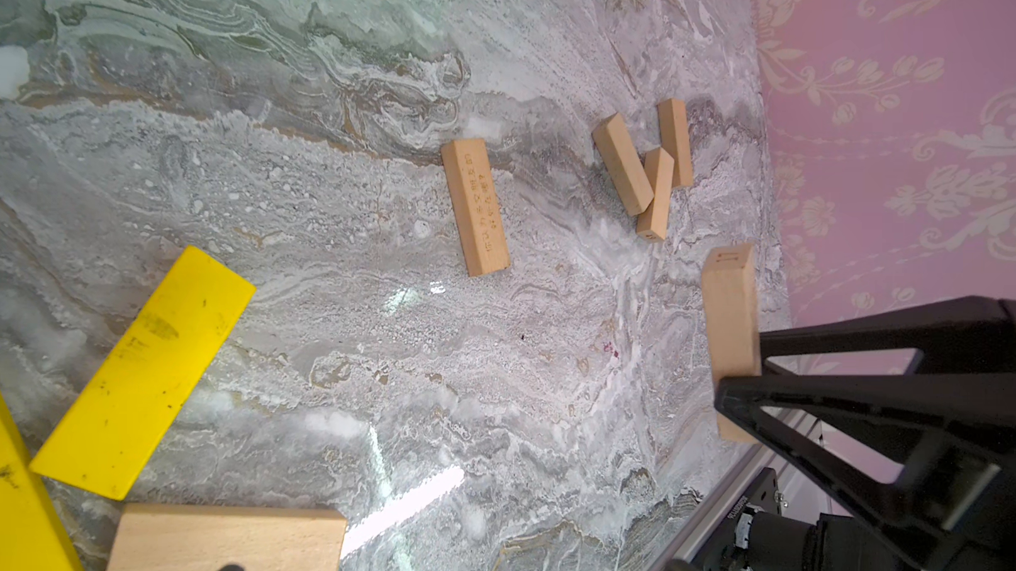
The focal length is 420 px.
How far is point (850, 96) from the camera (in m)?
0.54
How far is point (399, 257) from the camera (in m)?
0.24
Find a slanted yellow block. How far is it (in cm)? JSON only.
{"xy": [101, 444], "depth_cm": 15.1}
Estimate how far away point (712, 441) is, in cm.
45.4
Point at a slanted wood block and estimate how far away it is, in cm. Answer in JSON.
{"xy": [730, 289], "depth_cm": 15.9}
